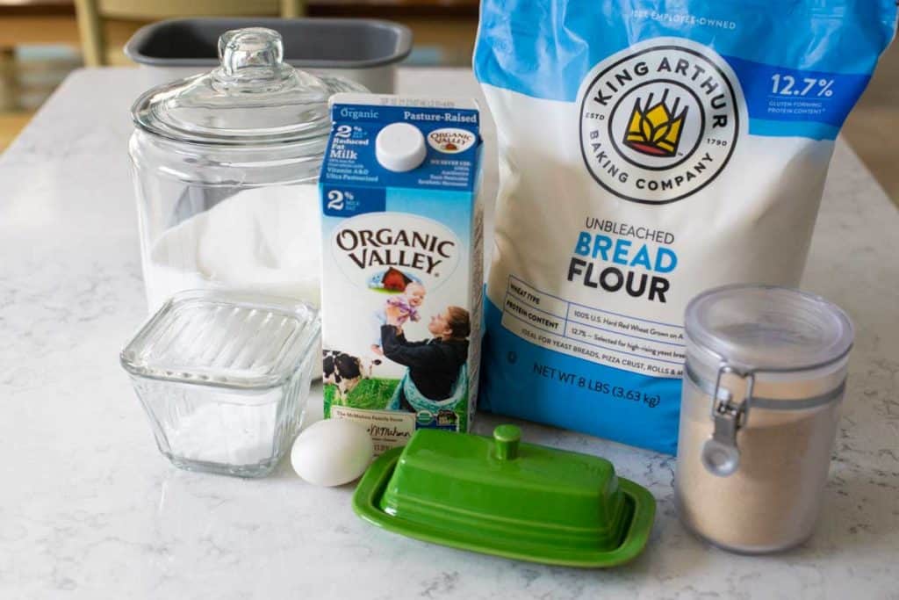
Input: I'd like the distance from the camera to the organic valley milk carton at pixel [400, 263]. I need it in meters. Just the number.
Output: 0.987
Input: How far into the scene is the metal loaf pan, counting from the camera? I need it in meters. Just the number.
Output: 1.470
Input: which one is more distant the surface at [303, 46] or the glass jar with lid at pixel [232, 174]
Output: surface at [303, 46]
